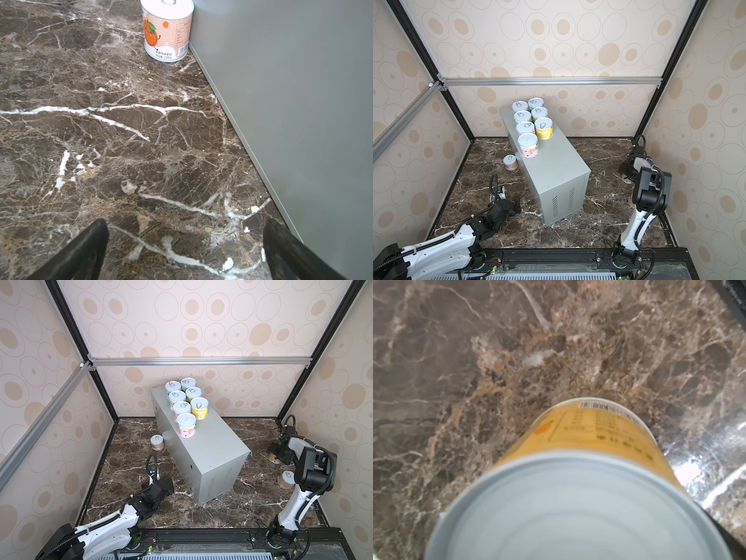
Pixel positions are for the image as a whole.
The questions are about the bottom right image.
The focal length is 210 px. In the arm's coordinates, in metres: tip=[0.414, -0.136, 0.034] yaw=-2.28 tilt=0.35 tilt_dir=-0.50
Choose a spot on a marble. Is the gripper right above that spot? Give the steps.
Marble: pixel (414, 335)
Spot straight below the gripper: (587, 488)
Gap right in the picture: about -0.086 m
Gap up in the picture: about 0.074 m
Picture right, in the arm's axes = (cos(yaw), sin(yaw)) = (cos(-2.28), sin(-2.28)) = (-0.651, -0.759)
Picture up, in the arm's axes = (-sin(yaw), cos(yaw)) = (0.759, -0.651)
Move = gap right * picture right + gap up * picture up = -0.086 * (-0.651, -0.759) + 0.074 * (0.759, -0.651) = (0.112, 0.017) m
New position = tip + move = (0.414, -0.136) + (0.112, 0.017) = (0.526, -0.119) m
Length of the move = sqrt(0.112^2 + 0.017^2) = 0.113 m
Lined up (within 0.02 m)? 0.113 >= 0.02, so no
